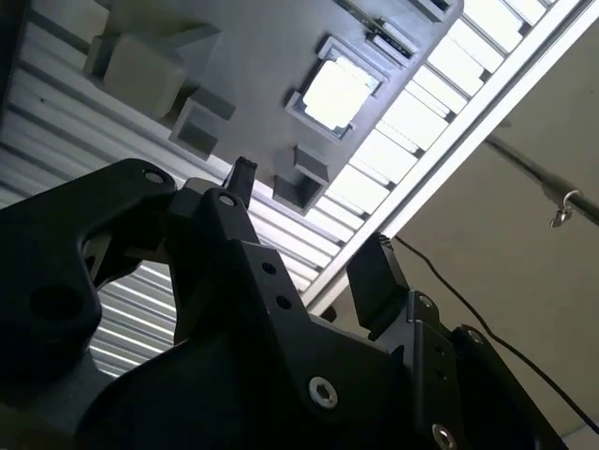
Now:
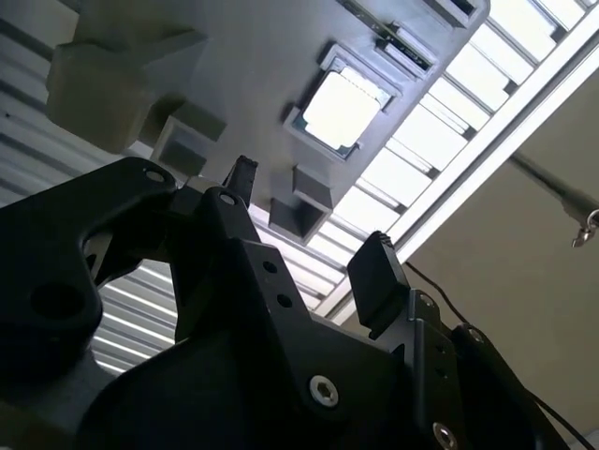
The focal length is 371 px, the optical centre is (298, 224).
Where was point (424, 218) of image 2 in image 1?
[411, 195]
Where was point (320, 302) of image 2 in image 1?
[318, 274]
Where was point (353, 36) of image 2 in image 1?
[346, 29]
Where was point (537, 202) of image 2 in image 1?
[529, 197]
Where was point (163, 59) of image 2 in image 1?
[189, 45]
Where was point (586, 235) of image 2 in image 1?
[563, 216]
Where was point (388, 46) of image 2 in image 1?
[376, 38]
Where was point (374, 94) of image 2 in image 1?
[365, 80]
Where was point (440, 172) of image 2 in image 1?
[425, 151]
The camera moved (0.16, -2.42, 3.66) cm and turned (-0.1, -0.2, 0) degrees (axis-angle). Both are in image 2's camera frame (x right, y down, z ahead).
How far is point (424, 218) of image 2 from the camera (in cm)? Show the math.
Match in image 1: (411, 195)
Lens distortion: small
With the camera's turn undone = (411, 195) rotated by (0.1, 0.2, 0) degrees = (412, 194)
Parallax in y = 194 - 218 = -24 px
Pixels from centre = 194 - 224 = -30 px
Depth = (focal length * move down - pixels from centre * move ahead) / parallax = (371 * (-2.42) - (-30) * 3.66) / (-24) = (-897.82 - (-109.8)) / (-24) = -788.02 / (-24) = 32.8 cm
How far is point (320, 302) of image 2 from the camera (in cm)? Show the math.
Match in image 1: (318, 274)
Lens distortion: small
With the camera's turn undone = (318, 274) rotated by (0.1, 0.2, 0) degrees = (319, 273)
Parallax in y = 273 - 302 = -29 px
Pixels from centre = 273 - 224 = 49 px
Depth = (focal length * move down - pixels from centre * move ahead) / parallax = (371 * (-2.42) - 49 * 3.66) / (-29) = (-897.82 - 179.34) / (-29) = -1077.16 / (-29) = 37.1 cm
